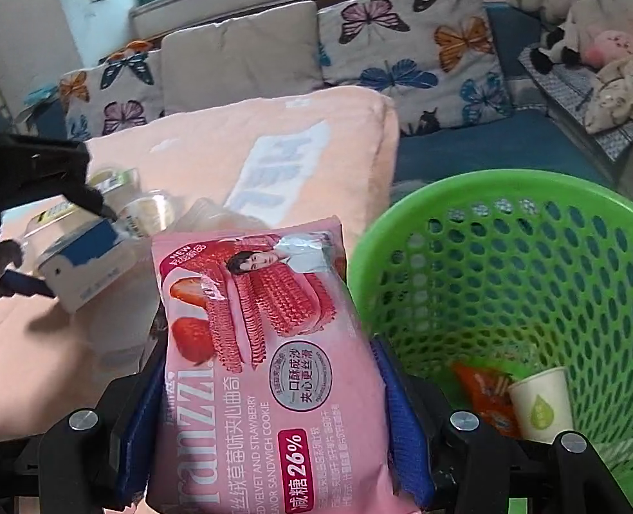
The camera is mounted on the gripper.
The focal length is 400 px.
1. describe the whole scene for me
A gripper is holding a pink snack packet in front of a table with a peach-coloured cover, next to a green plastic basket with some items inside. A second gripper is at the left by a blue and white carton and some clear packaging. Behind them is a blue sofa with butterfly-print cushions and some plush toys on the right.
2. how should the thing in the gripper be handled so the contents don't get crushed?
Gently, with a light squeeze.
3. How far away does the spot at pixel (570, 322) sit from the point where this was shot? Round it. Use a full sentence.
Judging by eye, the spot at pixel (570, 322) is 33 cm from the camera.
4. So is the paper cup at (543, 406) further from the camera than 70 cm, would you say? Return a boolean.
False
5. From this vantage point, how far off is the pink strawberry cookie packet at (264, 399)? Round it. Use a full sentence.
The pink strawberry cookie packet at (264, 399) lies at roughly 9 cm from the camera.
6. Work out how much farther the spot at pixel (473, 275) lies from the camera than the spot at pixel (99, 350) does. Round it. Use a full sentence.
The range offset of the spot at pixel (473, 275) beyond the spot at pixel (99, 350) is 10 cm.
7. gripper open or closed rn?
It's closed around a packet, with the jaws held apart by it.
